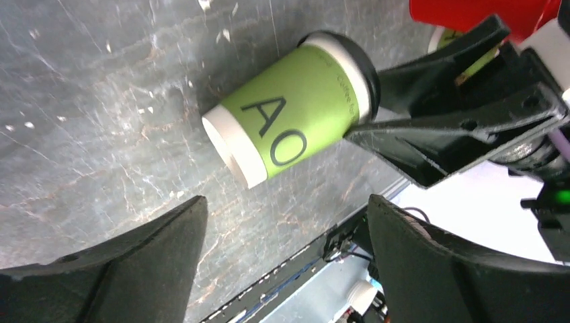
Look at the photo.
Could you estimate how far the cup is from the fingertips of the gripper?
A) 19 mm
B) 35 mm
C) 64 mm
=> C)
